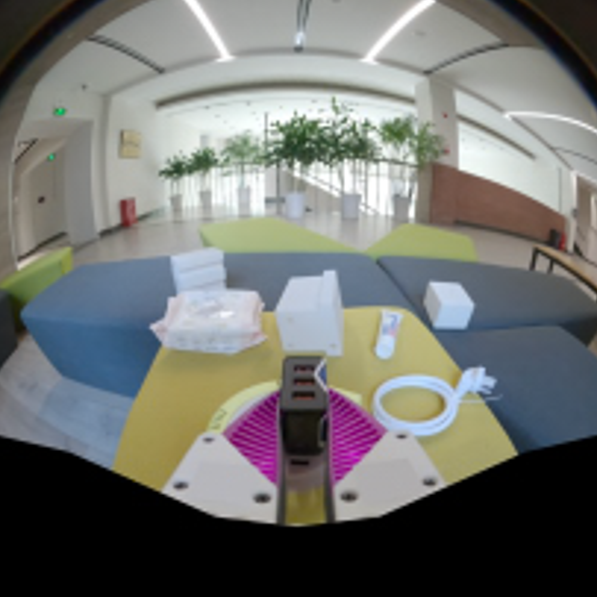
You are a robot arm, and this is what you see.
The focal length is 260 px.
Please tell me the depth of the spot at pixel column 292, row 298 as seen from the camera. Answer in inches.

13.0 inches.

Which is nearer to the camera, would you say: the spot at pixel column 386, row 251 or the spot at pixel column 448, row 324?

Closer: the spot at pixel column 448, row 324

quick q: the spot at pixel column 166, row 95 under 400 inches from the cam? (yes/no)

Yes.

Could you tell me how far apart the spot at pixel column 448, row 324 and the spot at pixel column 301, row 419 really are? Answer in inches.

Estimated: 17.8 inches.

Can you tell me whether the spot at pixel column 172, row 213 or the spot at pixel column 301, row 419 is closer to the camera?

The spot at pixel column 301, row 419 is the nearer one.

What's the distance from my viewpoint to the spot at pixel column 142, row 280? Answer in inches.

26.3 inches, roughly.

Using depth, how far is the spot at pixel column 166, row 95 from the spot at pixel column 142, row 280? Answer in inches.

The distance is about 245.7 inches.

